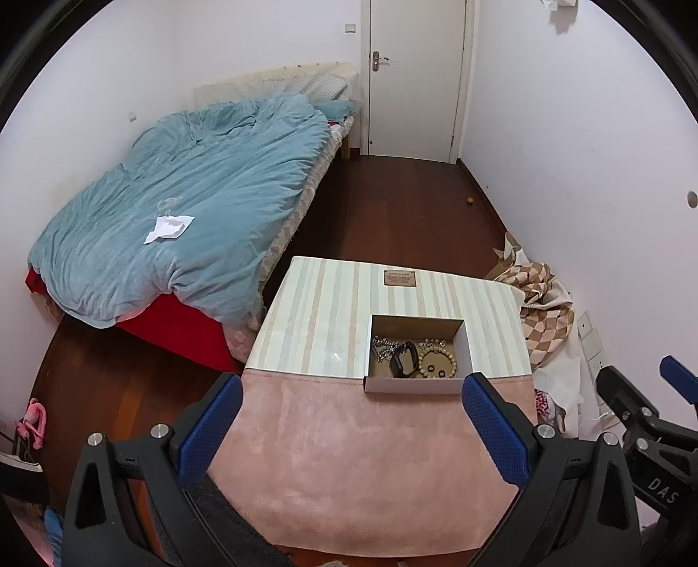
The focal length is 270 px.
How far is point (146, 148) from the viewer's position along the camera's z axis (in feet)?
3.86

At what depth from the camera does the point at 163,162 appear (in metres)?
1.11

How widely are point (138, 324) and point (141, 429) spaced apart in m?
0.45

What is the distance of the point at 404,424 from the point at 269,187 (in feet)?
2.21

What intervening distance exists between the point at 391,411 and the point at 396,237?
3.856ft

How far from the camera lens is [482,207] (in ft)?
5.67

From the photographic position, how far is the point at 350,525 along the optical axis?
293 mm

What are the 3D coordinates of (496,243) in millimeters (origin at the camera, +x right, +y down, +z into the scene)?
(892, -320, 1453)

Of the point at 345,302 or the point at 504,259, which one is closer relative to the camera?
the point at 345,302

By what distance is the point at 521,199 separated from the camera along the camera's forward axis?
1.21 metres

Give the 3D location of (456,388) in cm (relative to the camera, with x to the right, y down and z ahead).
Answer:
(18.0, 15.9, 41.5)

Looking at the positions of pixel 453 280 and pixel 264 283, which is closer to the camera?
pixel 453 280

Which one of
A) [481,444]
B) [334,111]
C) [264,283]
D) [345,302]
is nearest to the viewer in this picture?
[481,444]

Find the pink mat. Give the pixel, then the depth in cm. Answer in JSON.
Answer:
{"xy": [349, 458], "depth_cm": 36.8}

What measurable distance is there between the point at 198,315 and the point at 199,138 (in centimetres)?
152.9

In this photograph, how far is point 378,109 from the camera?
6.343 ft

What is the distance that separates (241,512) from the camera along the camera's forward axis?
0.29 m

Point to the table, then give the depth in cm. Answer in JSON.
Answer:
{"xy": [314, 305], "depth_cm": 56.9}

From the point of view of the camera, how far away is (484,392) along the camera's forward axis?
91 mm
